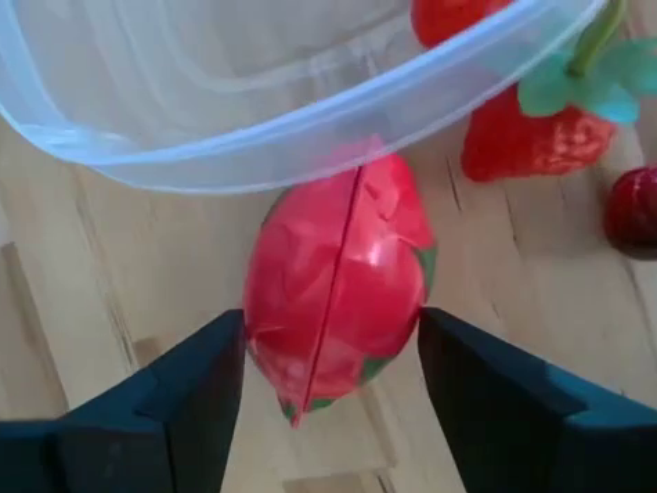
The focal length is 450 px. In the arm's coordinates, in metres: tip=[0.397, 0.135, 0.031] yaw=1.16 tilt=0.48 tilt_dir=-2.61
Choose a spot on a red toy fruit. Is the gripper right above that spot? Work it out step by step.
Red toy fruit: at (336, 283)
Going straight down, the gripper lands at: (333, 329)
Gap right in the image: about 0.005 m
Gap up in the image: about 0.014 m
Image right, in the arm's axes = (cos(yaw), sin(yaw)) = (cos(1.16), sin(1.16)) = (0.399, 0.917)
Image up, in the arm's axes = (-sin(yaw), cos(yaw)) = (-0.917, 0.399)
Move = gap right * image right + gap up * image up = 0.005 * (0.399, 0.917) + 0.014 * (-0.917, 0.399) = (-0.011, 0.010) m
New position = tip + move = (0.397, 0.135) + (-0.011, 0.010) = (0.386, 0.145) m
Distance to move = sqrt((-0.011)^2 + 0.010^2) = 0.015 m
Lined up (within 0.02 m)? 0.015 < 0.02, so yes
